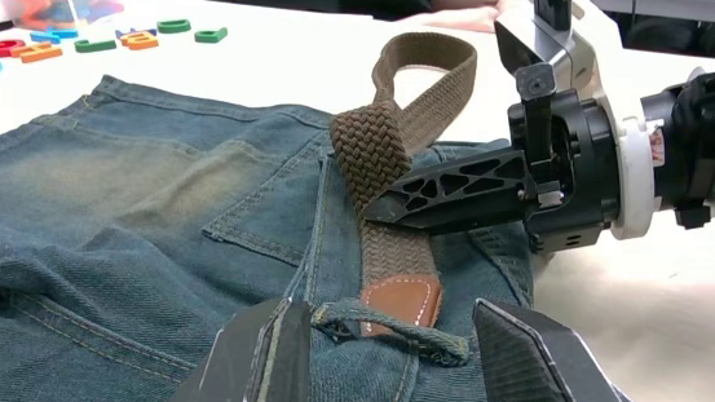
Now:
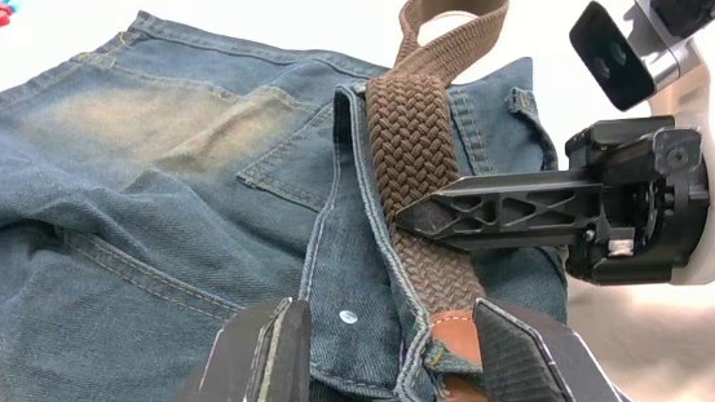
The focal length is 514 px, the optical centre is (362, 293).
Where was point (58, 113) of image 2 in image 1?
[15, 173]
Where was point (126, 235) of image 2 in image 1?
[77, 295]
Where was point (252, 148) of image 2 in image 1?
[218, 201]
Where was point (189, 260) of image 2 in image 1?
[146, 318]
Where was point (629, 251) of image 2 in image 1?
moved
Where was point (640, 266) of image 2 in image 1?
moved
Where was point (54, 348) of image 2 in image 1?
out of view
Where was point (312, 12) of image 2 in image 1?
[279, 73]
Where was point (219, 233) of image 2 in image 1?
[180, 288]
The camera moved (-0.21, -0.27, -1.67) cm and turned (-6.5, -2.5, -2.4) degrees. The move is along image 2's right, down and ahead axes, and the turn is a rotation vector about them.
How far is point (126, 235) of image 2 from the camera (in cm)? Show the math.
Match in image 1: (77, 295)
Lens distortion: small
Without the rotation = (77, 295) rotated by (6.5, 2.5, 2.4) degrees = (105, 226)
Disparity in x = 105 - 126 = -21 px
Pixels from centre = 105 - 362 = -257 px
Depth = (focal length * move right - pixels from centre * move ahead) / disparity = (514 * (-0.21) - (-257) * (-1.67)) / (-21) = (-107.94 - 429.19) / (-21) = -537.13 / (-21) = 25.6 cm
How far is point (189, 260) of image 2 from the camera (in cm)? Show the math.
Match in image 1: (146, 318)
Lens distortion: small
Without the rotation = (146, 318) rotated by (6.5, 2.5, 2.4) degrees = (172, 251)
Disparity in x = 172 - 189 = -17 px
Pixels from centre = 172 - 362 = -190 px
Depth = (focal length * move right - pixels from centre * move ahead) / disparity = (514 * (-0.21) - (-190) * (-1.67)) / (-17) = (-107.94 - 317.3) / (-17) = -425.24 / (-17) = 25.0 cm
